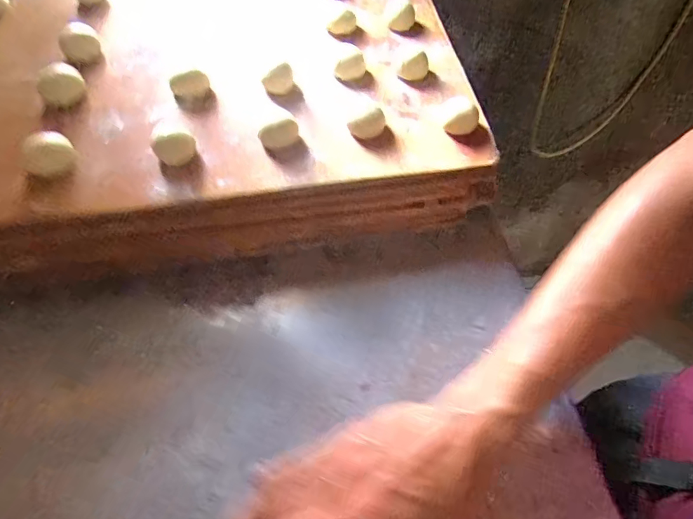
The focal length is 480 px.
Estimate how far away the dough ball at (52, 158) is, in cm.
37.3
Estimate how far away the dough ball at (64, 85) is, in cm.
41.7
